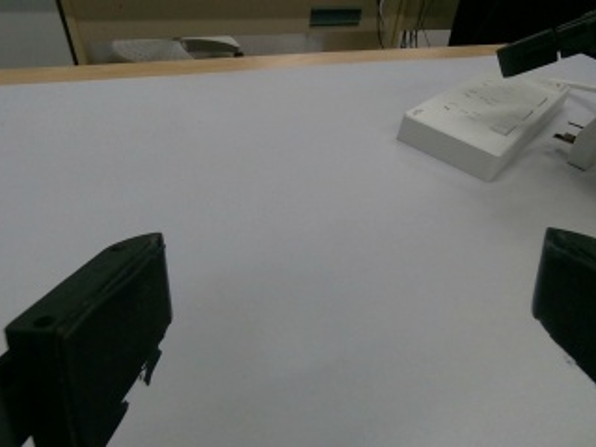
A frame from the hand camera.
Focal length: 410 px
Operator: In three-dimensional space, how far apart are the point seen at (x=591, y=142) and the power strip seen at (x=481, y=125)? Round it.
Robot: about 9 cm
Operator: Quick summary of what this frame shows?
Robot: A white tabletop seen between two dark gripper fingers, with a white rectangular box-like device near the far right and a wooden table edge behind.
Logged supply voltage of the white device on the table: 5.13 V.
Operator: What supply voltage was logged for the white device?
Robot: The logged supply voltage is 5.13 V.
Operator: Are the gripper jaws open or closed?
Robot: Open
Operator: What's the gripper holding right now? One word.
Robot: Nothing
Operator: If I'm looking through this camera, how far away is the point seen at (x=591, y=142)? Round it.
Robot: about 33 cm
